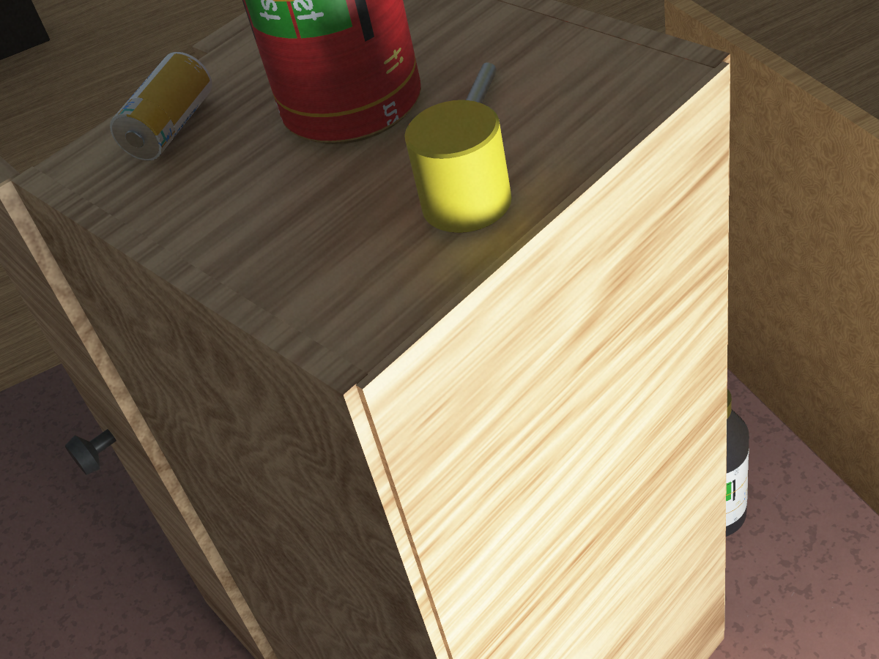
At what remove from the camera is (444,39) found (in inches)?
21.63

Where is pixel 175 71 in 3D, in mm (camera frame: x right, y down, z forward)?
(-122, -119, 523)

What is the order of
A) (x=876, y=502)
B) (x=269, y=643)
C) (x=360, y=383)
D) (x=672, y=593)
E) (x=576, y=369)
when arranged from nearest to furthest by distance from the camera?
(x=360, y=383) → (x=576, y=369) → (x=672, y=593) → (x=269, y=643) → (x=876, y=502)

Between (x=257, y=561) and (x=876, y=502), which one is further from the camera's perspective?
(x=876, y=502)

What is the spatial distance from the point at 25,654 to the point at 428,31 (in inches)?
26.11

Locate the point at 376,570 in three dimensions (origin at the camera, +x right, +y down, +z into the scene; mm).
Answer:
(-28, 108, 508)

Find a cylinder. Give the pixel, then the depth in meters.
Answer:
[459, 165], 0.422 meters

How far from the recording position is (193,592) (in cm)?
95.8

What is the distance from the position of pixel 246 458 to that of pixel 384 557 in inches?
3.81

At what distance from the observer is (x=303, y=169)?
49.5cm

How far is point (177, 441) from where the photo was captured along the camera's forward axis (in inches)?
24.62

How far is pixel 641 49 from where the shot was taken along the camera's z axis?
51.4 centimetres

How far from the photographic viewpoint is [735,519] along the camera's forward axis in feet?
2.94

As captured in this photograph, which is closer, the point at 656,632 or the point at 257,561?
the point at 257,561

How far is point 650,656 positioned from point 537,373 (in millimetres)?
337

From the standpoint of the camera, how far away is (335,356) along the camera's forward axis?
1.346 ft

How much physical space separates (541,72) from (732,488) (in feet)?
1.50

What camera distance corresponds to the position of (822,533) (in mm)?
894
